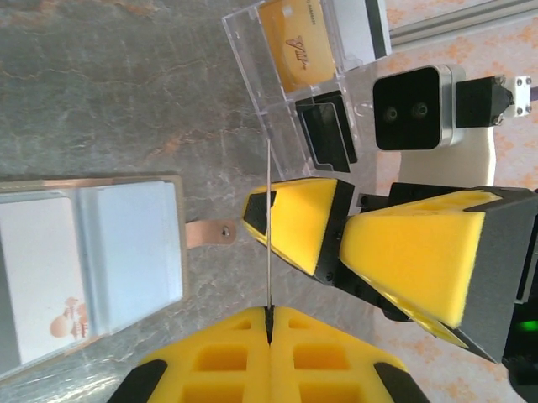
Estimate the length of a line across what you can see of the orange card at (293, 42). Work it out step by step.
Physical size ≈ 5.8 cm
Endpoints: (271, 49), (327, 32)
Size in pixels = √((327 − 271)² + (49 − 32)²) = 59 px
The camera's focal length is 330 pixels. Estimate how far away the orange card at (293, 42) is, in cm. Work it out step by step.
Distance = focal length × physical size ÷ size in pixels = 330 × 5.8 ÷ 59 = 32.4 cm
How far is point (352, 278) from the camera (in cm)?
18.9
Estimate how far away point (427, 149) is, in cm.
16.8
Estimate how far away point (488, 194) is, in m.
0.121
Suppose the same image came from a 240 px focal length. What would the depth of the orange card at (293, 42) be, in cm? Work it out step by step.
Distance = focal length × physical size ÷ size in pixels = 240 × 5.8 ÷ 59 = 23.6 cm
